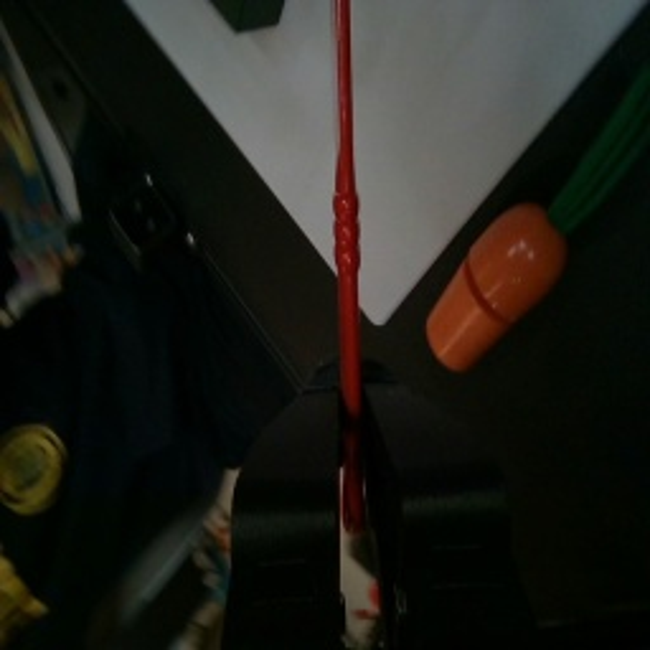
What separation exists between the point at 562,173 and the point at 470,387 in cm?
12.4

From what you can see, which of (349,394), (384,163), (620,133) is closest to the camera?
(349,394)

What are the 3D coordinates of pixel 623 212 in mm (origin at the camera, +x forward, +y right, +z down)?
(174, 131, -38)

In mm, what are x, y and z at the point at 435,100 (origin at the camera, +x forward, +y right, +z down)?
(193, 53, -82)

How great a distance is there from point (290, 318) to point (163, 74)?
171 mm

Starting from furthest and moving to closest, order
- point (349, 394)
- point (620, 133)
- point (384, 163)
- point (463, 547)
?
point (384, 163) → point (620, 133) → point (349, 394) → point (463, 547)

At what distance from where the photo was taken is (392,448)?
84 mm

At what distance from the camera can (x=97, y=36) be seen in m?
0.315

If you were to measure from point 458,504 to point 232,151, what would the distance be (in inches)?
10.48

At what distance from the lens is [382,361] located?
1.009ft

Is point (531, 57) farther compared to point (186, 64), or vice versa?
point (186, 64)

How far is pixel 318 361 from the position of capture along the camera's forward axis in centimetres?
35.3

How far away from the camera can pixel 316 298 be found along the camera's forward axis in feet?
1.039

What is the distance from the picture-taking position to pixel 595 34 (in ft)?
0.499

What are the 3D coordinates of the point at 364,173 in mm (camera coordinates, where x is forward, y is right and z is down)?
(237, 22, -68)

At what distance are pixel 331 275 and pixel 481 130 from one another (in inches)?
5.26

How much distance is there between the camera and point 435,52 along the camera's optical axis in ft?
0.598

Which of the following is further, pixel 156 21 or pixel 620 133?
pixel 156 21

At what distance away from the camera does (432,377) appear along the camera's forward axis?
28.6cm

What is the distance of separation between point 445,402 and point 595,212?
142mm

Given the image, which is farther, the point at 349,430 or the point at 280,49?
the point at 280,49

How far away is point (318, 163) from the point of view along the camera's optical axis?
249mm

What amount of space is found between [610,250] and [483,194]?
61 mm
